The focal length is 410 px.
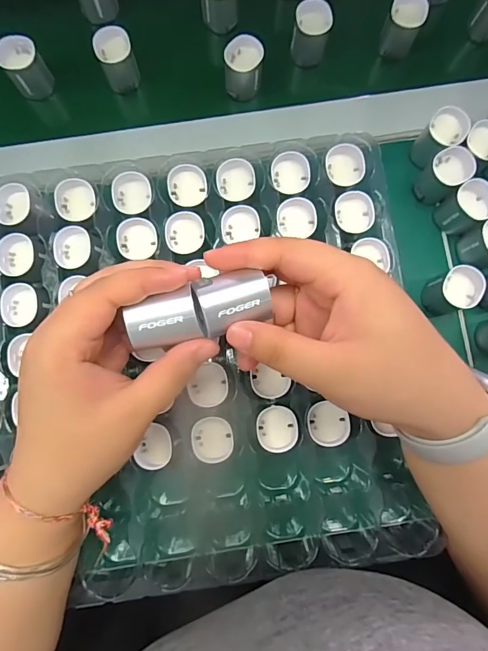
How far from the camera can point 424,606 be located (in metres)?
0.22

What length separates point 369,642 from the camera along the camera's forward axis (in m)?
0.19

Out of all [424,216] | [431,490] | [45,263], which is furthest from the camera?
[424,216]

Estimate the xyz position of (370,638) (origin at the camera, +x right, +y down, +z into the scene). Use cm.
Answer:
(6.1, 15.0, 19.4)

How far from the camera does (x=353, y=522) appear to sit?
30.0 cm

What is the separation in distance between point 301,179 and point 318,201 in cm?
2.7

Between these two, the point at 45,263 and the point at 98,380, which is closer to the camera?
the point at 98,380

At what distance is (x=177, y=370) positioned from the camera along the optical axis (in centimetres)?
20.3

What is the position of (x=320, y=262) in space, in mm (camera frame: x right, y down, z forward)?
(36, -30, 196)

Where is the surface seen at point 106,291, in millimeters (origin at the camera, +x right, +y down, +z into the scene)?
(-63, -15, 187)

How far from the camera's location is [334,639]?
19.6cm

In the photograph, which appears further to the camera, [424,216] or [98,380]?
[424,216]

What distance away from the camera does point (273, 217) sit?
292mm

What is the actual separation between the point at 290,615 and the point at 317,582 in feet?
0.10

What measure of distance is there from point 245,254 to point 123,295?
63 millimetres

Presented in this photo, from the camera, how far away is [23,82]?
329 mm

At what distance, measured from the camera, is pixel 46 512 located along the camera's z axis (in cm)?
20.3

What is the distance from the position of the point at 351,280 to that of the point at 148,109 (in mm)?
1114

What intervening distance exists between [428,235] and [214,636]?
0.32m

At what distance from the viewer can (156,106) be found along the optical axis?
110.9 centimetres

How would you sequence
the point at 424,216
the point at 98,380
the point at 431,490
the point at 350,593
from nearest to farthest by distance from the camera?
the point at 98,380 → the point at 350,593 → the point at 431,490 → the point at 424,216

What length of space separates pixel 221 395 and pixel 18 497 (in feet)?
0.43
